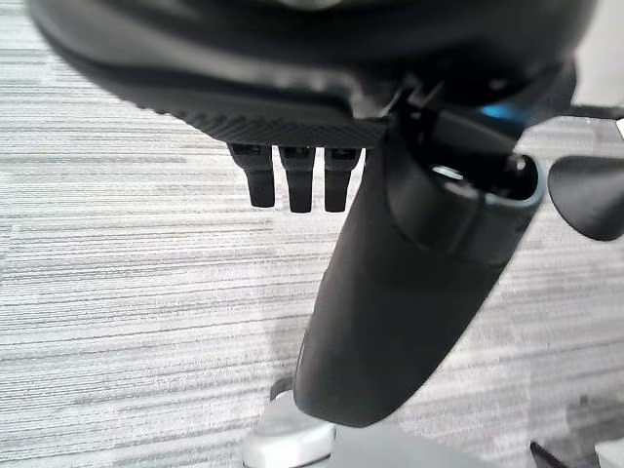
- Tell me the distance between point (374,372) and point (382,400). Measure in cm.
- approx. 1.0cm
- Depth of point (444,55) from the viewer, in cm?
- approx. 4.2cm
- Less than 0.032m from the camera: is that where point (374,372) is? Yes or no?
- no
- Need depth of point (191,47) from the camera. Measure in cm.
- approx. 4.1cm
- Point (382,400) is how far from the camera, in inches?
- approx. 3.0in
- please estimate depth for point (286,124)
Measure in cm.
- approx. 5.7cm
